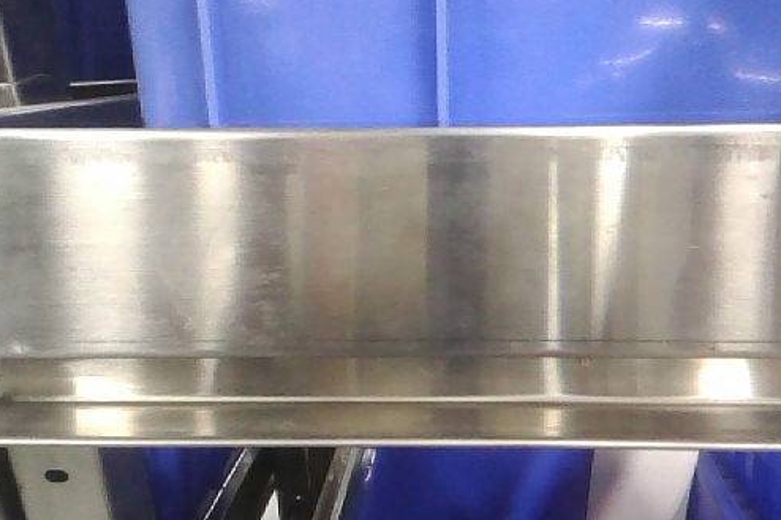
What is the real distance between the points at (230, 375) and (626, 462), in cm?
62.0
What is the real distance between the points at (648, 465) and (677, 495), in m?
0.04
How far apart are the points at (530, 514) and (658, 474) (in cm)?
14.9
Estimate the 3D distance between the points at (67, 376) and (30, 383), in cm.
1.3
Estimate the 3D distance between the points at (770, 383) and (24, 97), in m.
0.33
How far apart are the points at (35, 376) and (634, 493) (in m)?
0.67
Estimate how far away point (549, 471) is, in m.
0.84
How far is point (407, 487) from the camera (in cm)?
86.1
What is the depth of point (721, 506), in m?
0.71
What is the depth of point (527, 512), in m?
0.86
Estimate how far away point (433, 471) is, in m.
0.85
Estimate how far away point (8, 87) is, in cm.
34.4
